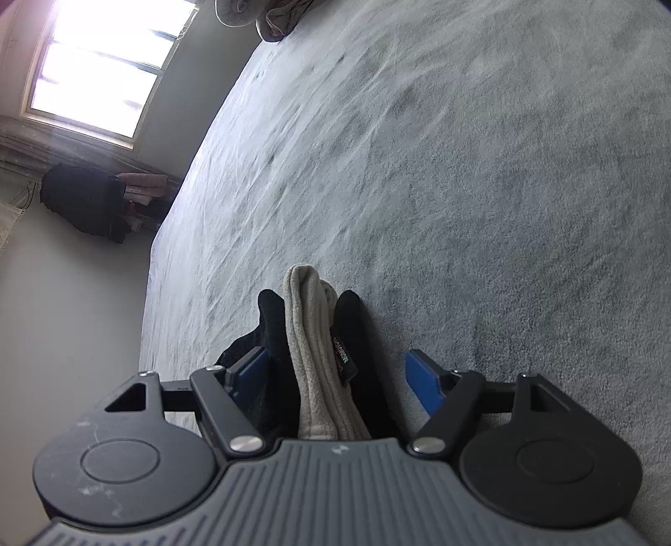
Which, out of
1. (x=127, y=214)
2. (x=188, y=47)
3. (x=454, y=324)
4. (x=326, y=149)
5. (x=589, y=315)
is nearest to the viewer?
(x=589, y=315)

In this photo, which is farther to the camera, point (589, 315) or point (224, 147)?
point (224, 147)

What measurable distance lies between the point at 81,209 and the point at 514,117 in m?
2.904

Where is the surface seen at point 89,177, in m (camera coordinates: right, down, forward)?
(-2.043, -0.829, 1.852)

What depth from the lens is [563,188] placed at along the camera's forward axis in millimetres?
110

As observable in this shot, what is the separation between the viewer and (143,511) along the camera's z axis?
3.3 cm

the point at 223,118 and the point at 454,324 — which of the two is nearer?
the point at 454,324

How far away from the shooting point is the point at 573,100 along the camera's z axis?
10.6 centimetres

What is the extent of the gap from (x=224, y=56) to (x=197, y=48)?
241 millimetres

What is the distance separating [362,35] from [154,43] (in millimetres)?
2570

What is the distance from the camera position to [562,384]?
0.310 feet

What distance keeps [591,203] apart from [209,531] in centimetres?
16.1

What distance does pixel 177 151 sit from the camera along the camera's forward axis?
2.278 metres

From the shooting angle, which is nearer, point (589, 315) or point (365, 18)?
point (589, 315)

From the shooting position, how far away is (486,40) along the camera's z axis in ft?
0.516

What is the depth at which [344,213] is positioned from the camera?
243 millimetres

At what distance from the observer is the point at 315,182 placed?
0.297m

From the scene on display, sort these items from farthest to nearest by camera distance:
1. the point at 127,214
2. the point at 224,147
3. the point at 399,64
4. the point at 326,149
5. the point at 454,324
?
1. the point at 127,214
2. the point at 224,147
3. the point at 326,149
4. the point at 399,64
5. the point at 454,324

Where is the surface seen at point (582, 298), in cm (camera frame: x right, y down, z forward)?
(9.8, 0.8, 9.6)

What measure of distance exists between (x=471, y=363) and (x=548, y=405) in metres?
0.065

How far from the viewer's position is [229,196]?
558 millimetres

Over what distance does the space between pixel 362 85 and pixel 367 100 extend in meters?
0.031

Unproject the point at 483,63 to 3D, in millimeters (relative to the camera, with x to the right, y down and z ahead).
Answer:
(99, -147, 158)
